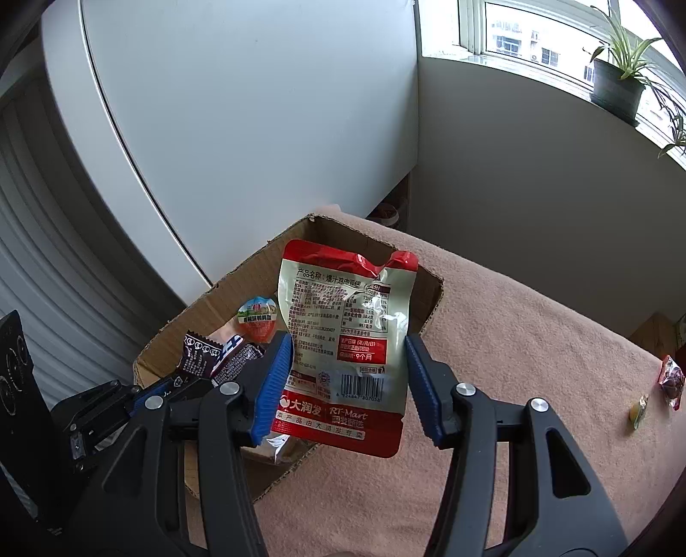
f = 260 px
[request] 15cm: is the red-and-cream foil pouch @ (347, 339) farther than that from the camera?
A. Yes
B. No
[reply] B
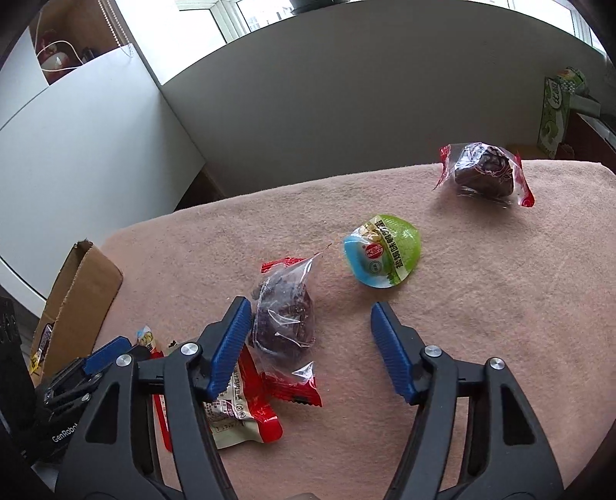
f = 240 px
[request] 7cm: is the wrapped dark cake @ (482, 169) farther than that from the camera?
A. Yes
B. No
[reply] A
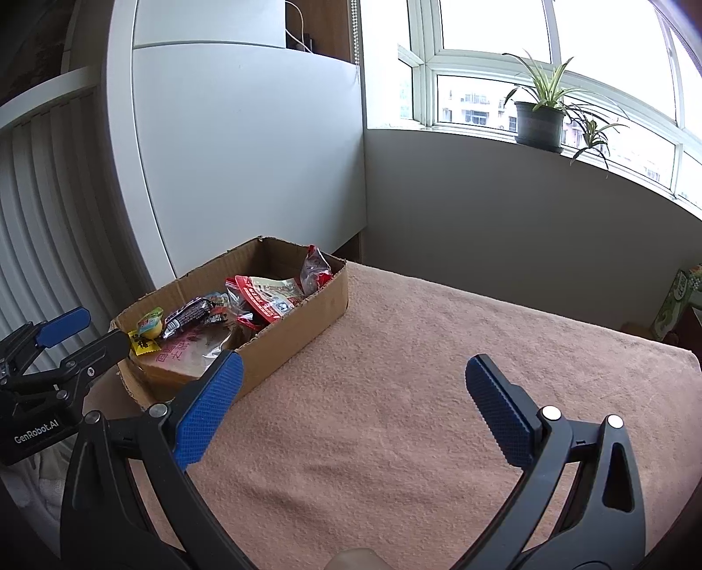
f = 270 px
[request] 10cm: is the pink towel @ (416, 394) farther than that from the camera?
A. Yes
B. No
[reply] A
